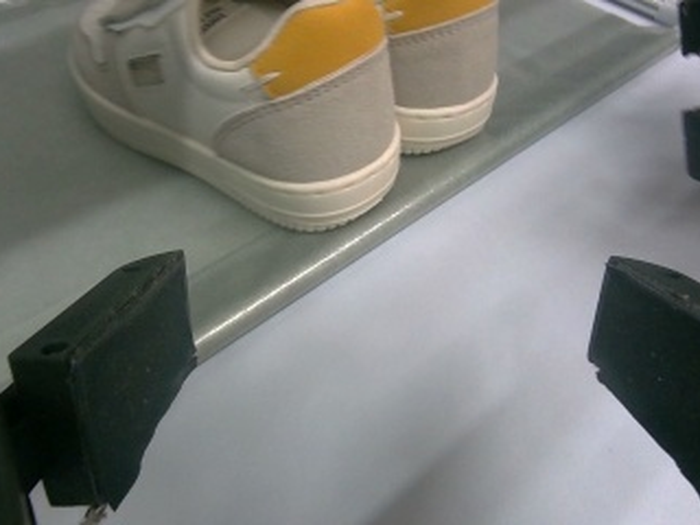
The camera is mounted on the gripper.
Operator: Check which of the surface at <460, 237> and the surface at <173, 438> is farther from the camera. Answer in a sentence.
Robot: Comparing the surface at <173, 438> and the surface at <460, 237>, the more distant object is the surface at <460, 237>.
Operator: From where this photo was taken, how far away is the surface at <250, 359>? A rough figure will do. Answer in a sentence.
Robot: The surface at <250, 359> lies at roughly 14 cm from the camera.
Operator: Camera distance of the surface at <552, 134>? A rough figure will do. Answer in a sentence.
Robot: The camera is separated from the surface at <552, 134> by 21 cm.
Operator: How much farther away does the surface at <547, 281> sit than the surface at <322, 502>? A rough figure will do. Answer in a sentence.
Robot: The front-to-back separation from the surface at <322, 502> back to the surface at <547, 281> is 4 cm.
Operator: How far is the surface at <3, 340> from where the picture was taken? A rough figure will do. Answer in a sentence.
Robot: Seen from the camera, the surface at <3, 340> lies at a depth of 14 cm.
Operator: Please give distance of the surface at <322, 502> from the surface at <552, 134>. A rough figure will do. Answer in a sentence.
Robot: Taking depth into account, the surface at <322, 502> and the surface at <552, 134> are 18 cm apart.
